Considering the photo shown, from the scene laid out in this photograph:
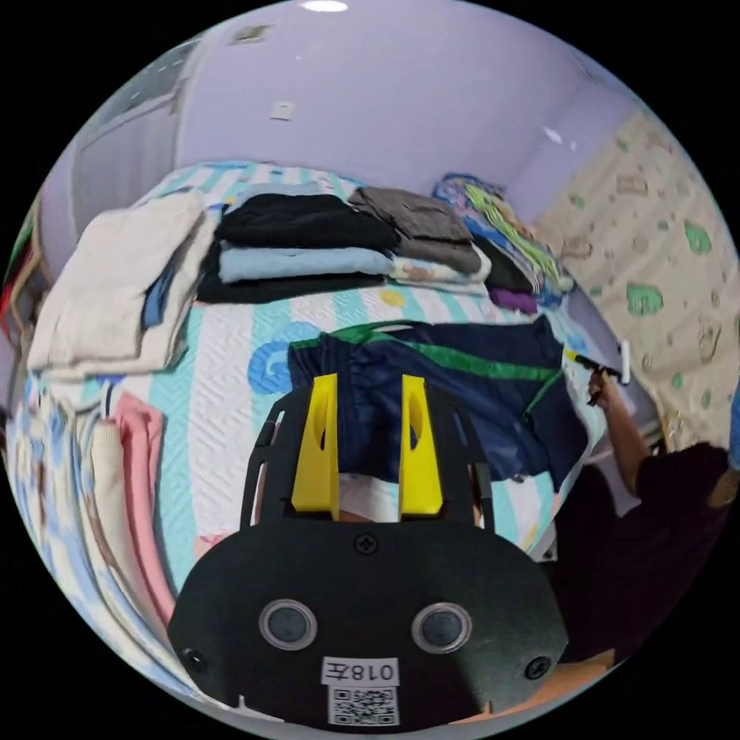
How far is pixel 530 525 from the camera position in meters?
0.319

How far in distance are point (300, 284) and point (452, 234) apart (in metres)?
0.431

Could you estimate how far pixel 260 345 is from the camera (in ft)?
1.053

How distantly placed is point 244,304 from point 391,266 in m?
0.323

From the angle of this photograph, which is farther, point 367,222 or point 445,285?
point 445,285

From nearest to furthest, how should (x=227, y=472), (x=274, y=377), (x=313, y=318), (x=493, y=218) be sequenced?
(x=227, y=472) → (x=274, y=377) → (x=313, y=318) → (x=493, y=218)

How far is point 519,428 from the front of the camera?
1.324 feet

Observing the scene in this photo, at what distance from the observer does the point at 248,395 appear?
0.896 ft

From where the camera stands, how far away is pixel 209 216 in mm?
351

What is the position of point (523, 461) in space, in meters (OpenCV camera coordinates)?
(0.307, 0.174, 0.355)

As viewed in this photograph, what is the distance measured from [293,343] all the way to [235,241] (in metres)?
0.226

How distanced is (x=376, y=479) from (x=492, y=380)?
0.364 m

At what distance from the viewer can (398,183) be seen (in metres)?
1.150

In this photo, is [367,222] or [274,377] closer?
[274,377]

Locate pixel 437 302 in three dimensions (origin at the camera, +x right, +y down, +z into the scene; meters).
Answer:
(0.183, -0.204, 0.572)

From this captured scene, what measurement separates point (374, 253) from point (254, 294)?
26.2 centimetres

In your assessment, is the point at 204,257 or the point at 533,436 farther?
the point at 533,436

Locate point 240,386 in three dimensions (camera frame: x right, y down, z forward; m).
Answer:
(-0.186, 0.016, 0.274)

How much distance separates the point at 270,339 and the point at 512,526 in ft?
1.835

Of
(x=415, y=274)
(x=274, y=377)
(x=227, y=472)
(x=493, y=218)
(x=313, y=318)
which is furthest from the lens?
(x=493, y=218)

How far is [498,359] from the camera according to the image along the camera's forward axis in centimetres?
52.1

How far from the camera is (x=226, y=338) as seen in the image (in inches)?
11.84

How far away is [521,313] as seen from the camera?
81.0 cm
